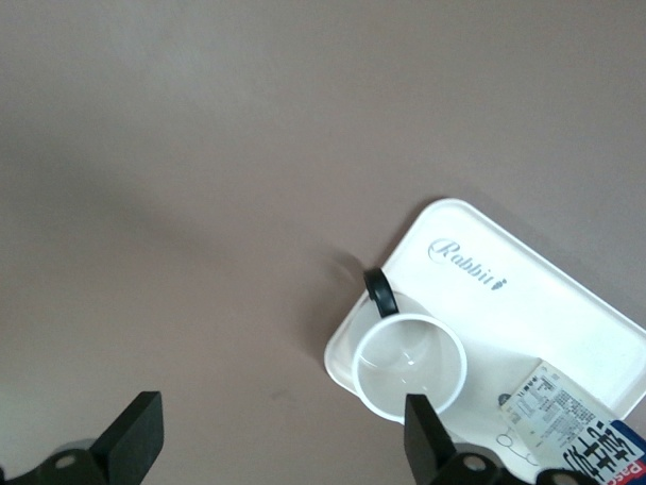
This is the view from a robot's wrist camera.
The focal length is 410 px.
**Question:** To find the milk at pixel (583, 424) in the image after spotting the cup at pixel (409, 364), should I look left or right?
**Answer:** Right.

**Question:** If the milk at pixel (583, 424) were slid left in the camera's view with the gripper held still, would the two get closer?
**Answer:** Yes.

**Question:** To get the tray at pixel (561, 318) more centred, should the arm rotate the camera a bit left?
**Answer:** No.

